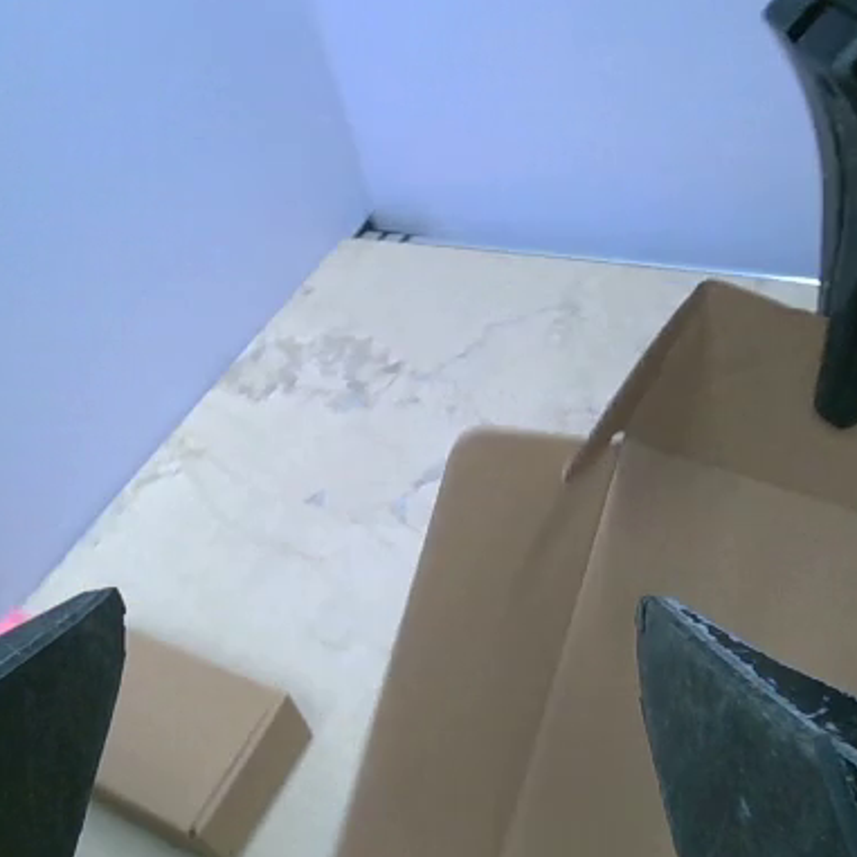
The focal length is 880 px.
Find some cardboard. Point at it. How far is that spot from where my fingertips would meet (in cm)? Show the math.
Where the fingertips would meet: at (375, 613), depth ≈ 14.8 cm
Cardboard: at (208, 743), depth ≈ 50.0 cm
Ahead = object depth - fingertip depth = 50.0 - 14.8 = 35.2 cm
Right of the fingertips ≈ -11.5 cm
Down from the fingertips ≈ 13.3 cm
Distance = √(ahead² + right² + down²) = √(35.2² + (-11.5)² + 13.3²) = 39.3 cm
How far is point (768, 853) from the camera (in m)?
0.093
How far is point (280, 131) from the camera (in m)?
0.833
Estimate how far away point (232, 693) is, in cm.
51.8
